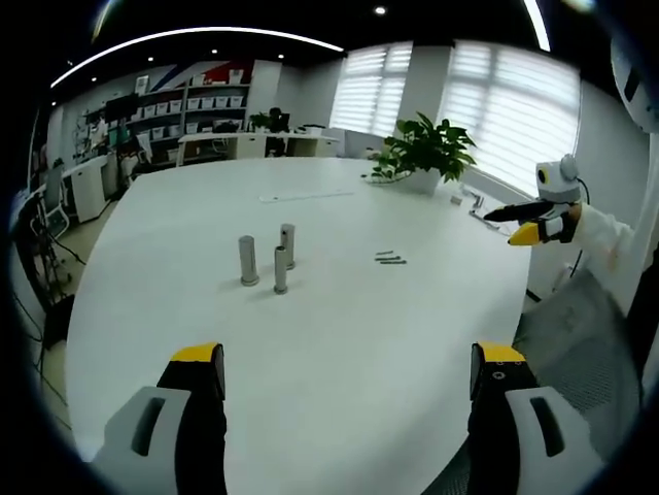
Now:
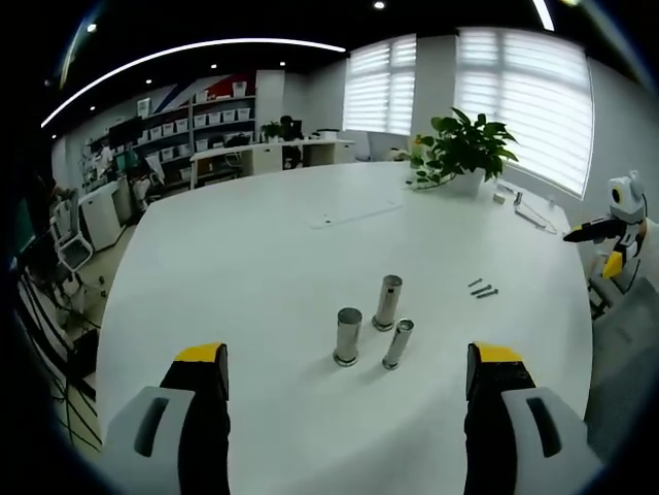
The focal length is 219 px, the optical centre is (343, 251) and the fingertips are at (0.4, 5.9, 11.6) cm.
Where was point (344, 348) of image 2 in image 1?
[248, 273]
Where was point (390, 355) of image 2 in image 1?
[277, 279]
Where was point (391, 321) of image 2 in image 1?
[292, 262]
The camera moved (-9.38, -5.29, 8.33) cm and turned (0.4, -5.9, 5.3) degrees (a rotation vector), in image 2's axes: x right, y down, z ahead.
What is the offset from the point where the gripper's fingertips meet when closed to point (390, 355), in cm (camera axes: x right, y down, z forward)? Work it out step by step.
Same point in image 1: (277, 279)
Lens distortion: too large to triangulate
Depth by eye ≈ 18.3 cm
Right of the camera ≈ 4.4 cm
Down from the camera ≈ 9.5 cm
Offset = (right, down, depth) - fingertips = (4.4, 9.5, 18.3) - (0.4, 5.9, 11.6) = (4.0, 3.6, 6.7) cm
Between the fingers? no
